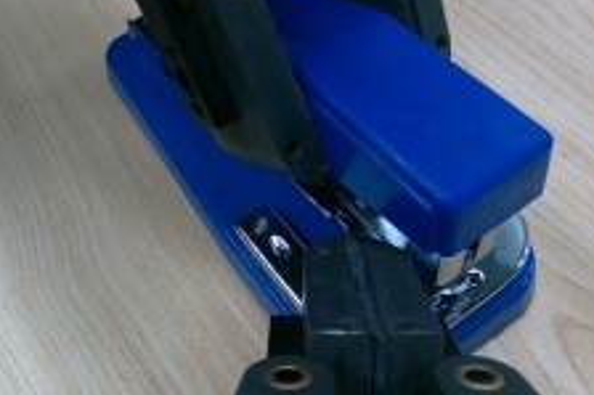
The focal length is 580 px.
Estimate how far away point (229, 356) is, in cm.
12.8
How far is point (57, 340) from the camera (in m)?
0.131
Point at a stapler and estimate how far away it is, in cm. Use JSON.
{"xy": [327, 133], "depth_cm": 9.6}
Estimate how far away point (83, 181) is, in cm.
15.8
